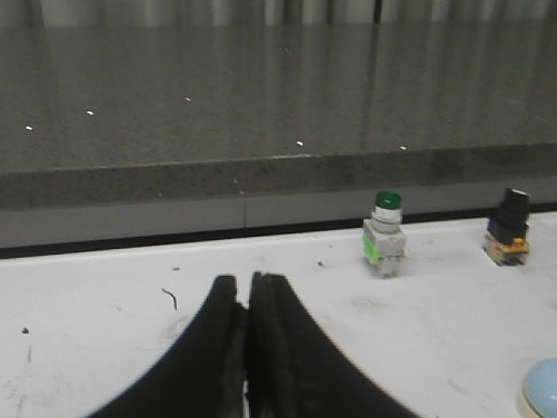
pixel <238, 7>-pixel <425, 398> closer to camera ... pixel <425, 398>
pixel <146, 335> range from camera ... 46.1 cm
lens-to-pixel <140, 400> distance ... 7.1 cm
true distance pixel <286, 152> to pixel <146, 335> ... 22.9 cm
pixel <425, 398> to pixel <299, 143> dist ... 28.3 cm
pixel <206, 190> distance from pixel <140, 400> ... 49.0 cm
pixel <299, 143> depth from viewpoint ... 58.6 cm
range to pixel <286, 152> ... 56.5 cm
